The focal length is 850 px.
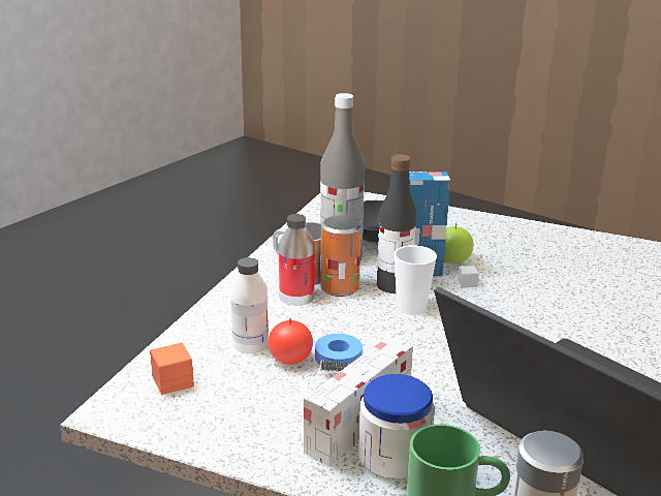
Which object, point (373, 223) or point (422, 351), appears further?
point (373, 223)

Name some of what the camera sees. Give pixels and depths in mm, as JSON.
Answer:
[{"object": "can", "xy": [340, 255], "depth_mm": 1377}, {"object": "block", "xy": [171, 368], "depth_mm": 1152}, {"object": "bottle", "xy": [343, 168], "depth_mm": 1426}]

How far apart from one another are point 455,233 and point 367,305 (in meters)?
0.228

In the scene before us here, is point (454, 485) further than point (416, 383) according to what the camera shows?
No

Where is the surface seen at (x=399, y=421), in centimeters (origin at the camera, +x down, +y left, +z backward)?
(19.9, -7.9, -97.9)

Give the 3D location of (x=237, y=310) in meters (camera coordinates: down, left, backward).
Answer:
(0.090, 0.135, -1.230)

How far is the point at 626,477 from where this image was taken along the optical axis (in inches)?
37.71

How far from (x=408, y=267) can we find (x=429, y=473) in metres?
0.447

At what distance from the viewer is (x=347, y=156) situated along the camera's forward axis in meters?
1.426

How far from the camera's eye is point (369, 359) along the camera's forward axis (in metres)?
1.097

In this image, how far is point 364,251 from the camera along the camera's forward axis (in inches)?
61.66

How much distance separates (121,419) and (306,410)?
26.2 centimetres

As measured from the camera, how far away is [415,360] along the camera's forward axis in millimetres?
1248

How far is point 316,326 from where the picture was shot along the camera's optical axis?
133.0 cm

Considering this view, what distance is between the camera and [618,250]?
158.5cm

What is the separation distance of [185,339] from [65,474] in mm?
1252

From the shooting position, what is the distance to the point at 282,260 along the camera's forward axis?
1.360 m

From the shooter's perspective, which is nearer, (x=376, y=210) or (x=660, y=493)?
(x=660, y=493)
